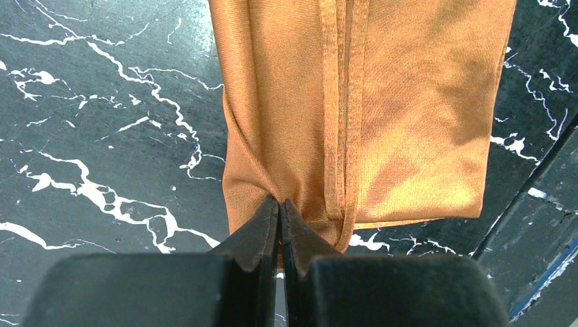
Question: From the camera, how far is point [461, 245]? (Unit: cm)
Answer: 20.7cm.

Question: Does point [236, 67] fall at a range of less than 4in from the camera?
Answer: No.

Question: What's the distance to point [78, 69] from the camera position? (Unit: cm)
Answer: 14.3cm.

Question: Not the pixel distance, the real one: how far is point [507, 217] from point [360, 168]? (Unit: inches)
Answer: 4.8in.

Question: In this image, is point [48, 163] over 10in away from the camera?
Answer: No.

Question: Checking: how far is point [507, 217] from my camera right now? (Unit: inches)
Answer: 8.0in.

